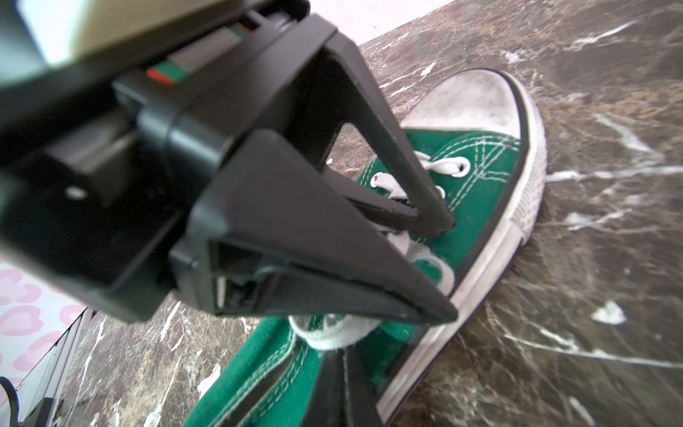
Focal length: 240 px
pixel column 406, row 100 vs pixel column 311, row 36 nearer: pixel column 311, row 36
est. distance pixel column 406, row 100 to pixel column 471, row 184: 171 millimeters
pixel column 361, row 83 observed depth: 76 millimeters
